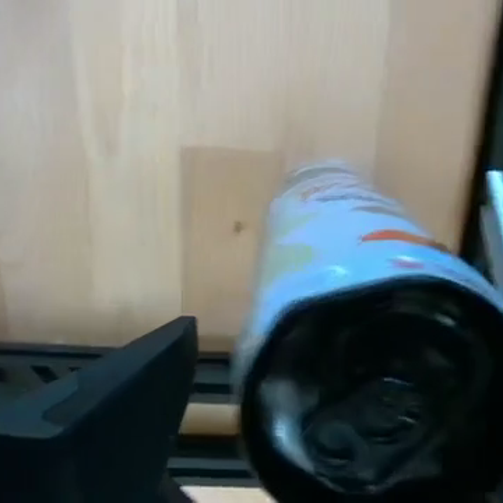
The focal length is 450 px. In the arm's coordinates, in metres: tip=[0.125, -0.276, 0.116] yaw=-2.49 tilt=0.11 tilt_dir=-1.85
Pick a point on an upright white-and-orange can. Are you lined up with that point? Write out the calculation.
Upright white-and-orange can: at (329, 266)
Where the gripper would land: (340, 335)
Error right in the picture: about -0.007 m
Error up in the picture: about 0.024 m
Picture right, in the arm's axes = (cos(yaw), sin(yaw)) = (cos(-2.49), sin(-2.49)) = (-0.795, -0.606)
Picture up, in the arm's axes = (-sin(yaw), cos(yaw)) = (0.606, -0.795)
Move = error right * picture right + error up * picture up = -0.007 * (-0.795, -0.606) + 0.024 * (0.606, -0.795) = (0.020, -0.015) m
Goal = tip + move = (0.125, -0.276) + (0.020, -0.015) = (0.145, -0.291) m
Distance to move = sqrt(0.020^2 + (-0.015)^2) = 0.025 m
Lined up (within 0.02 m)? 0.025 >= 0.02, so no
